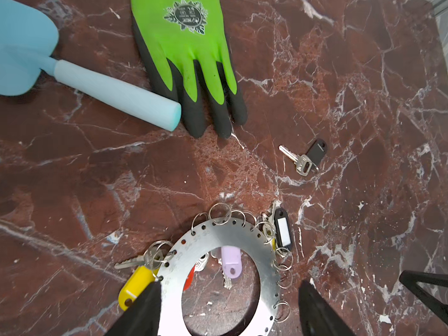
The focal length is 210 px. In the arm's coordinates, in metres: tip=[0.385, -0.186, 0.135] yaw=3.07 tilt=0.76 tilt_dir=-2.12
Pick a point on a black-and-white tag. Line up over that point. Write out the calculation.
Black-and-white tag: at (283, 231)
Where the gripper would land: (176, 254)
Offset right in the image ≈ 0.127 m
Offset up in the image ≈ 0.016 m
Image right, in the arm's axes = (cos(yaw), sin(yaw)) = (cos(3.07), sin(3.07)) = (-0.997, 0.072)
Image up, in the arm's axes = (-sin(yaw), cos(yaw)) = (-0.072, -0.997)
Move = offset right * image right + offset up * image up = 0.127 * (-0.997, 0.072) + 0.016 * (-0.072, -0.997) = (-0.128, -0.007) m
Target = tip + move = (0.385, -0.186) + (-0.128, -0.007) = (0.257, -0.193) m
Distance to move = sqrt((-0.128)^2 + (-0.007)^2) = 0.128 m
Lined up already (within 0.02 m)? 0.128 >= 0.02, so no
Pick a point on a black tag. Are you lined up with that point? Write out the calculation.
Black tag: at (317, 150)
Where the gripper would land: (176, 254)
Offset right in the image ≈ 0.190 m
Offset up in the image ≈ 0.116 m
Image right, in the arm's axes = (cos(yaw), sin(yaw)) = (cos(3.07), sin(3.07)) = (-0.997, 0.072)
Image up, in the arm's axes = (-sin(yaw), cos(yaw)) = (-0.072, -0.997)
Move = offset right * image right + offset up * image up = 0.190 * (-0.997, 0.072) + 0.116 * (-0.072, -0.997) = (-0.198, -0.102) m
Target = tip + move = (0.385, -0.186) + (-0.198, -0.102) = (0.187, -0.288) m
Distance to move = sqrt((-0.198)^2 + (-0.102)^2) = 0.223 m
Lined up (within 0.02 m)? 0.223 >= 0.02, so no
